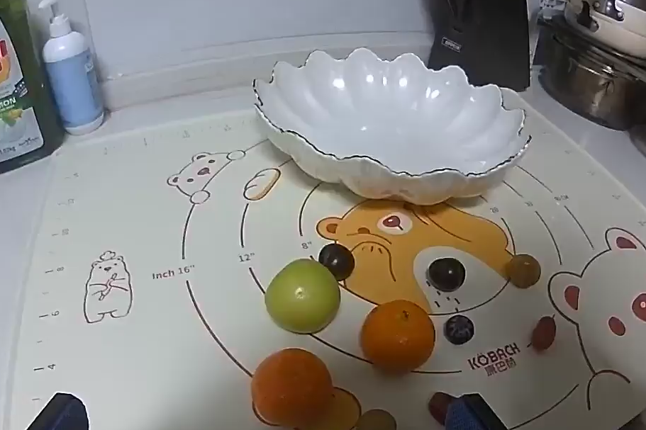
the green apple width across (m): 0.048
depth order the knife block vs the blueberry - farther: knife block
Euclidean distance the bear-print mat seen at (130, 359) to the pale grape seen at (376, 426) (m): 0.167
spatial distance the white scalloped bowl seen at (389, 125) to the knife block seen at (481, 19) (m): 0.237
